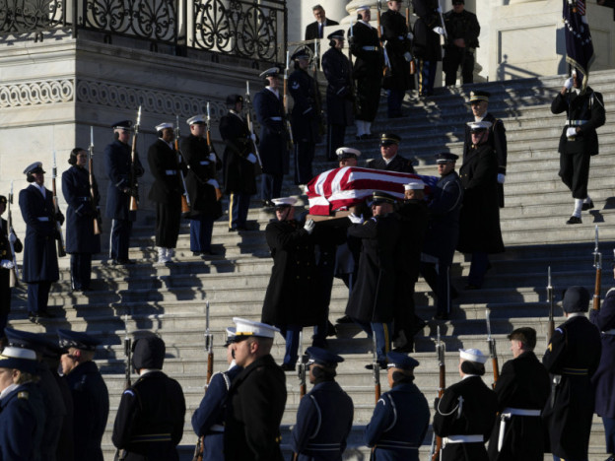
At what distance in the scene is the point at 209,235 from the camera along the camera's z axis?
18.6 meters

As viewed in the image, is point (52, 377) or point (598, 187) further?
point (598, 187)

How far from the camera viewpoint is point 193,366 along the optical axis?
15746mm

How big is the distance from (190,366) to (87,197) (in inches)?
152

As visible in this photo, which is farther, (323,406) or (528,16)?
(528,16)

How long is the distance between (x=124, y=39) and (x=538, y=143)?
651 cm

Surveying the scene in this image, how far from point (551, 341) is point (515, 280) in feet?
13.9

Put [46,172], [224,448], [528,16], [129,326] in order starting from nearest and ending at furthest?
[224,448] → [129,326] → [46,172] → [528,16]

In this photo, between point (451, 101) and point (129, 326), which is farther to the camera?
point (451, 101)

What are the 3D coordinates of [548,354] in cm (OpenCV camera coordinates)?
(184, 95, 1210)

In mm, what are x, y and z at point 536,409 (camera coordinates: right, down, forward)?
(1668, 1303, 11526)

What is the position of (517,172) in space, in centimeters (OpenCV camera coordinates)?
(257, -70, 1932)

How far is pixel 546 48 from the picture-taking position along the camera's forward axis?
2458cm

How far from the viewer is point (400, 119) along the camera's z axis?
867 inches

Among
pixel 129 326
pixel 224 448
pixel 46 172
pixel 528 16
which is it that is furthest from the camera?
pixel 528 16

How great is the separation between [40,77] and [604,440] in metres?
10.7

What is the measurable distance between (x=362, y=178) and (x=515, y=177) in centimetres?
346

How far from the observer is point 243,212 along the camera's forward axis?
18.9 meters

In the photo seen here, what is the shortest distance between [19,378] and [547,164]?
429 inches

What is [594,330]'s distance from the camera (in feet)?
39.8

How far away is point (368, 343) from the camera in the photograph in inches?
608

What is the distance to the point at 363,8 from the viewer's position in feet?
72.0

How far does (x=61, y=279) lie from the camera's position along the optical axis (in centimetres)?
1929
